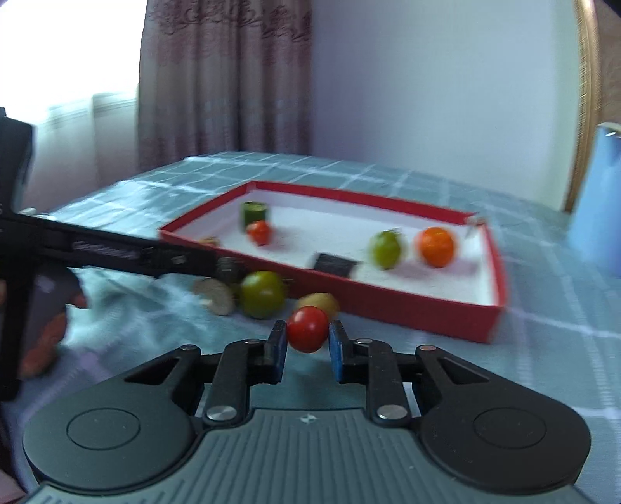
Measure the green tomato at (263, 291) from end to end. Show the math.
True size ≈ 3.4 cm
Endpoints: (263, 271), (263, 318)
Size in pixels = 318 - 271 = 47 px
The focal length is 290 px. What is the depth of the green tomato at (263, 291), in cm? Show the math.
Depth = focal length · true size / size in pixels = 290 · 3.4 / 47 = 21.0 cm
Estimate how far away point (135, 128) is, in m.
0.835
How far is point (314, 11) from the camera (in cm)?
106.5
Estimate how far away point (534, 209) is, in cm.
48.6
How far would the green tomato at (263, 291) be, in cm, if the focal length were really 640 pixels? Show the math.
Depth = focal length · true size / size in pixels = 640 · 3.4 / 47 = 46.3 cm
